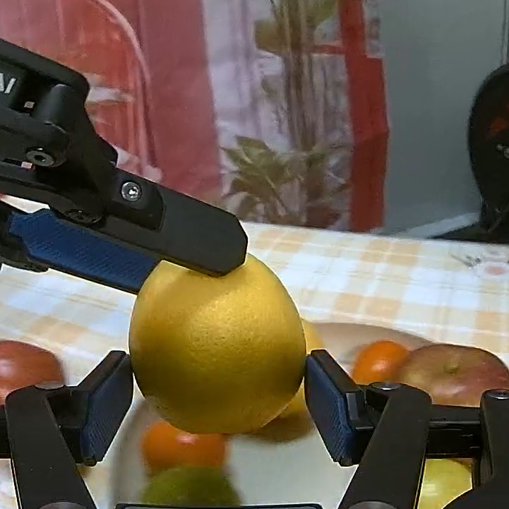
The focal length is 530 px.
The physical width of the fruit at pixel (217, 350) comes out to 1.8 inches.
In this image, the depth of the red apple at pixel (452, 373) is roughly 8.0 inches.
